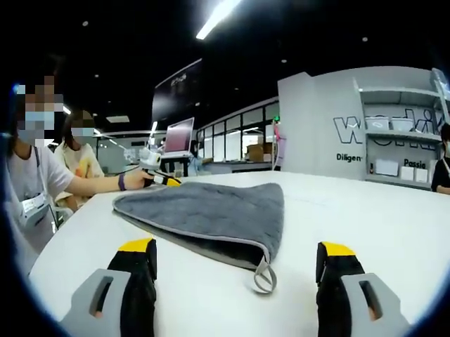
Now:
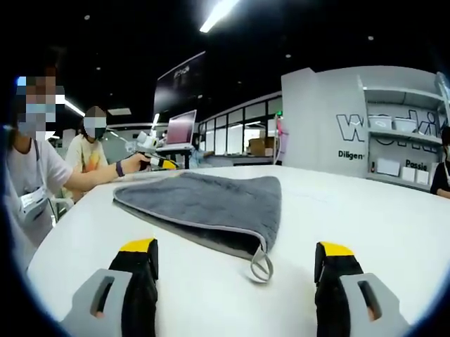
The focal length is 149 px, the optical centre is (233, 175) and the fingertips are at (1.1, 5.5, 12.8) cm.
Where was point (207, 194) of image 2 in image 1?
[208, 203]
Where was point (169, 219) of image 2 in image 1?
[170, 229]
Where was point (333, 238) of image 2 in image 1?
[334, 238]
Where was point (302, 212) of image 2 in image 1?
[302, 217]
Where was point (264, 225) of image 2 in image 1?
[267, 235]
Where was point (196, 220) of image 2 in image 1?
[198, 230]
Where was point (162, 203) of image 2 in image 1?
[163, 212]
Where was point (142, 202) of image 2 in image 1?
[142, 212]
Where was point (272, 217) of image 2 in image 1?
[275, 226]
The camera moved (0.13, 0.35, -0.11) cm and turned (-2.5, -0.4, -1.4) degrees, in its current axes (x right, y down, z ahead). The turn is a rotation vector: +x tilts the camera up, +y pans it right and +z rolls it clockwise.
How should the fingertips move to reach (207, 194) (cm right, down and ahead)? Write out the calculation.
In image 1: (208, 203)
Lens distortion: small
Without the rotation = (208, 203) rotated by (2.5, 0.4, 1.4) degrees = (209, 196)
Shift in x = 209 - 207 = 2 px, too small to triangulate
Depth ≈ 29.0 cm
Right of the camera ≈ -5.3 cm
Down from the camera ≈ 3.8 cm
From the fingertips = (right, down, depth) - fingertips = (-5.3, 3.8, 29.0) - (1.1, 5.5, 12.8) = (-6.4, -1.7, 16.2) cm
If I closed now, would that point be between the fingertips? no
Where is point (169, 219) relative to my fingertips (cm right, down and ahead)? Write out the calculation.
In image 1: (170, 229)
Lens distortion: too large to triangulate
Depth ≈ 18.4 cm
Right of the camera ≈ -8.8 cm
Down from the camera ≈ 6.0 cm
From the fingertips = (right, down, depth) - fingertips = (-8.8, 6.0, 18.4) - (1.1, 5.5, 12.8) = (-9.9, 0.5, 5.6) cm
If I closed now, would that point be between the fingertips? no
